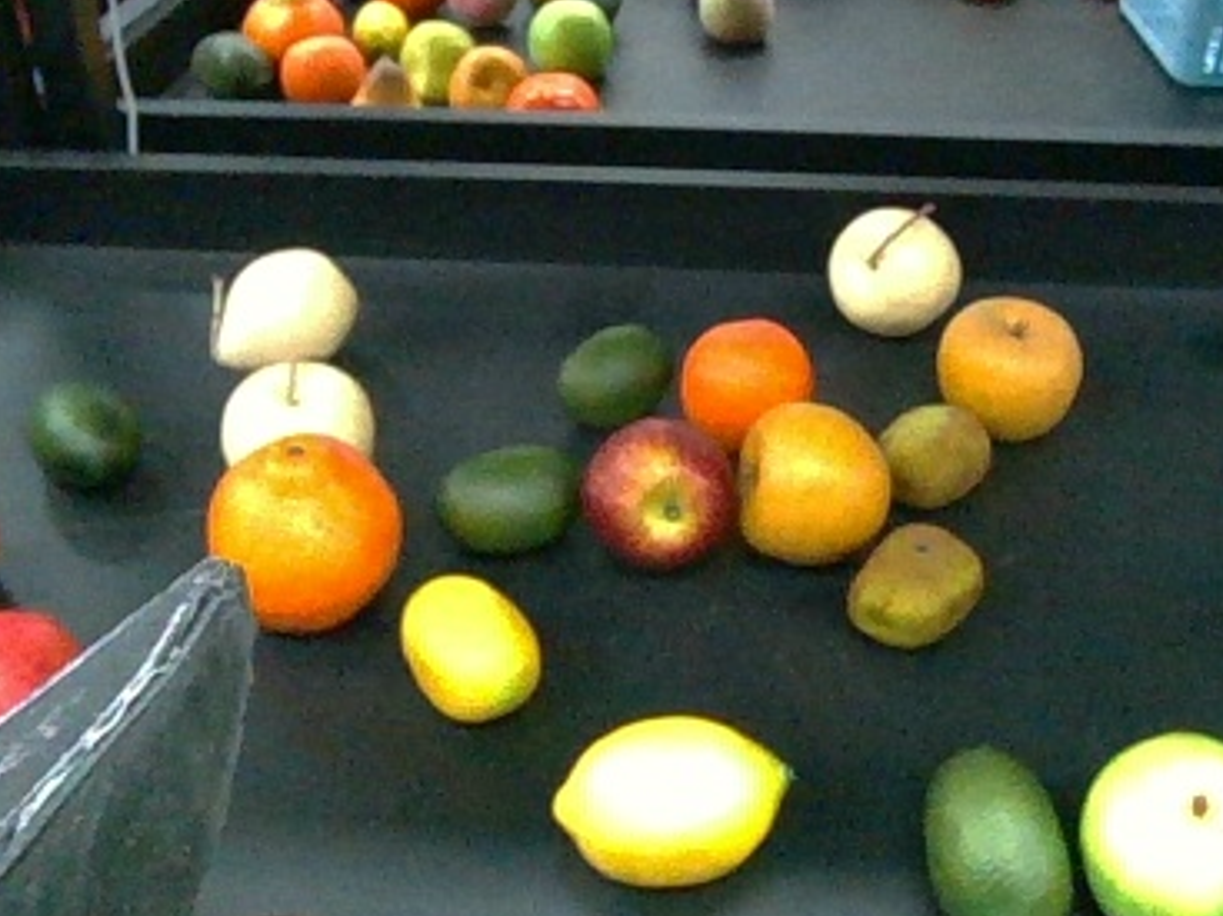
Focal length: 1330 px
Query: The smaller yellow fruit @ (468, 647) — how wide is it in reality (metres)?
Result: 0.077
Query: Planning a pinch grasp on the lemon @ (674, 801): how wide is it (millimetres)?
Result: 80
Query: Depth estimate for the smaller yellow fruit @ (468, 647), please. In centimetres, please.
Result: 61.6
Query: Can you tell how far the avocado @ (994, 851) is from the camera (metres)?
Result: 0.525
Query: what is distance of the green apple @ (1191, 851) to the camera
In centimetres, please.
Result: 50.8
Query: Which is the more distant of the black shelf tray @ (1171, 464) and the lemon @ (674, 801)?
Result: black shelf tray
